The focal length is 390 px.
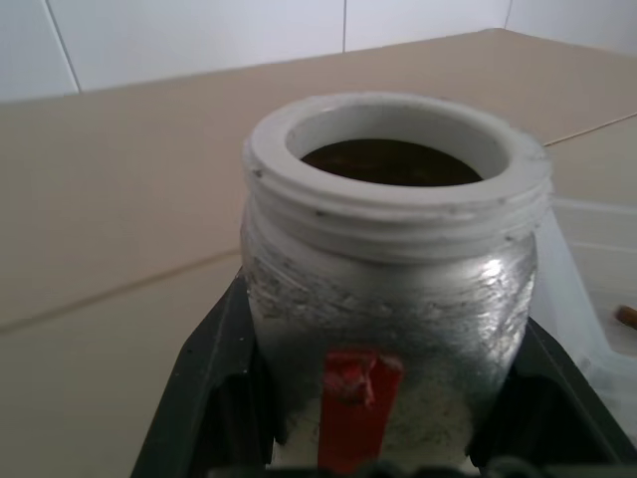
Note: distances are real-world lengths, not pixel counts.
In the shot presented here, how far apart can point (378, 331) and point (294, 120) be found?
0.112 feet

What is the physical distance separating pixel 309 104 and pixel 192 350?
4.5 cm

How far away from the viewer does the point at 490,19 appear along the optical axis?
800 mm

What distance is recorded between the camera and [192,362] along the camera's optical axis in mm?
61

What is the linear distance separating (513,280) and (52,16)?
58.7 cm

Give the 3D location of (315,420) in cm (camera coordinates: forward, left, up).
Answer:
(6.2, 0.1, -2.9)

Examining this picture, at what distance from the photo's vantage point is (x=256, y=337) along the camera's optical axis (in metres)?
0.064

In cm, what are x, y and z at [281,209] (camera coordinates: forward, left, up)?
(5.2, 0.5, 0.4)

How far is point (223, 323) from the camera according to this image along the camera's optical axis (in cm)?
6.8

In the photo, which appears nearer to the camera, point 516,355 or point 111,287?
point 516,355

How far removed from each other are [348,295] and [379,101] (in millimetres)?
33

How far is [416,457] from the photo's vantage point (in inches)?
2.47

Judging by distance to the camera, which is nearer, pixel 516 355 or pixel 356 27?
pixel 516 355

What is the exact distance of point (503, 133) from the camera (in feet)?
0.197

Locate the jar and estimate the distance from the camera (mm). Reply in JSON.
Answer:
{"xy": [392, 288], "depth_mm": 51}

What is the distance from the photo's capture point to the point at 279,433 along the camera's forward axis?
69 mm

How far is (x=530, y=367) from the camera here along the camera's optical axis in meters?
0.061

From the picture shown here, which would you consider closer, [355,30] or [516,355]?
[516,355]
